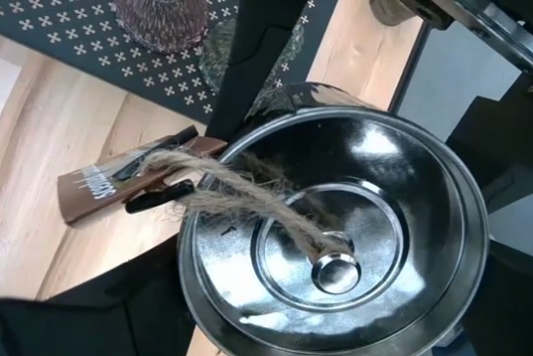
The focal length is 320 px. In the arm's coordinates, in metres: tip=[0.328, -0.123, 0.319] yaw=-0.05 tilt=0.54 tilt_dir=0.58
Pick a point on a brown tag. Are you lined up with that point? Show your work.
Brown tag: pixel (92, 194)
Where the gripper would land: (327, 238)
Offset right in the picture ≈ -0.068 m
Offset up in the picture ≈ 0.018 m
Picture right, in the arm's axes = (cos(yaw), sin(yaw)) = (cos(-0.05), sin(-0.05)) = (0.999, -0.050)
Picture up, in the arm's axes = (-sin(yaw), cos(yaw)) = (0.050, 0.999)
Move = offset right × picture right + offset up × picture up = -0.068 × (0.999, -0.050) + 0.018 × (0.050, 0.999) = (-0.067, 0.021) m
Target = tip + move = (0.328, -0.123) + (-0.067, 0.021) = (0.261, -0.102) m
Distance to move = √((-0.067)² + 0.021²) = 0.070 m
Lined up (within 0.02 m)? 0.070 ≥ 0.02, so no
